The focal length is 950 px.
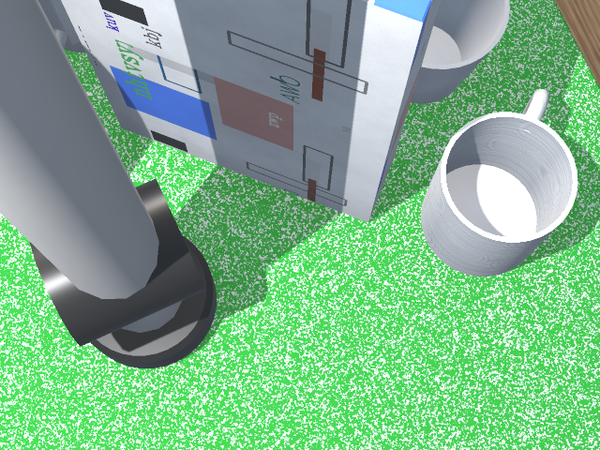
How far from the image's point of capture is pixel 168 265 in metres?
0.492

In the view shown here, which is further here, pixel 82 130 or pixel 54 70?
pixel 82 130

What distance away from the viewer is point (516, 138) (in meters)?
0.597

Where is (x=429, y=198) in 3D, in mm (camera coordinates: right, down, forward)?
(83, -17, 604)

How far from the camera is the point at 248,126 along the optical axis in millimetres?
557

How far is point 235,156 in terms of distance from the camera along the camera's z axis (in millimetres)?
620

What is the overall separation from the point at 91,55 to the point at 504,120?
248 millimetres

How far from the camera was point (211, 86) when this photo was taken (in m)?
0.521

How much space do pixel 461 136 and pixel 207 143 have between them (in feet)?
0.539

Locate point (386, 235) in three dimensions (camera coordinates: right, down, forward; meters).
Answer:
(0.059, 0.007, 0.642)

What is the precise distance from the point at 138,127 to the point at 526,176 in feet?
0.865

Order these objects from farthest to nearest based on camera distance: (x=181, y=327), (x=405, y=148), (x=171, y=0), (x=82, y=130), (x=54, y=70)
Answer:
(x=405, y=148)
(x=181, y=327)
(x=171, y=0)
(x=82, y=130)
(x=54, y=70)

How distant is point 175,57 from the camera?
502 millimetres

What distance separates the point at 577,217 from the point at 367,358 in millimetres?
175

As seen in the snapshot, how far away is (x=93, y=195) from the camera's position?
35.9cm

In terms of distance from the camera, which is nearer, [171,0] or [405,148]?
[171,0]

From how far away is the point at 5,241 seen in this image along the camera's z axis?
640 millimetres

